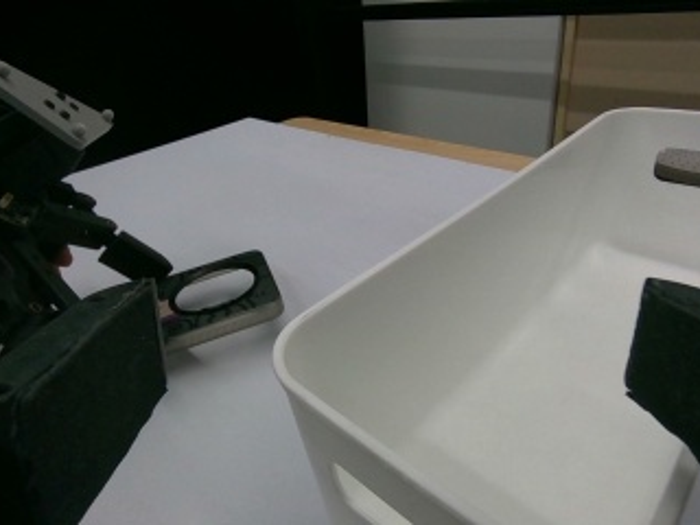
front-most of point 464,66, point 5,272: point 5,272
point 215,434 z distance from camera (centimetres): 23
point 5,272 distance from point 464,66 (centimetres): 160
